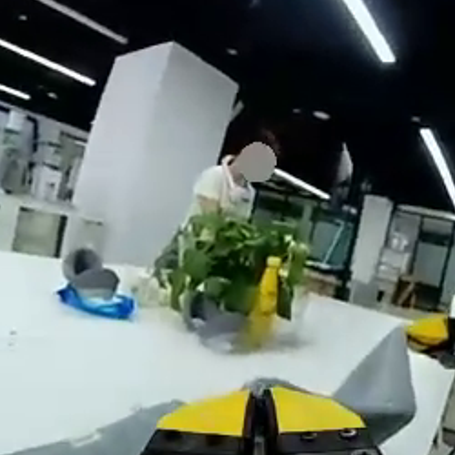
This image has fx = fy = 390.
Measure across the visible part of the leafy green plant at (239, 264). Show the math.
Real size ≈ 36.4 cm
Edge pixels: (159, 257), (303, 271)
Size in the image = √((303 − 159)² + (271 − 257)²) = 145 px
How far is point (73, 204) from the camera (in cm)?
357.1
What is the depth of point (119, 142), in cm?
351.3
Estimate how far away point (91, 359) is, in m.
0.529
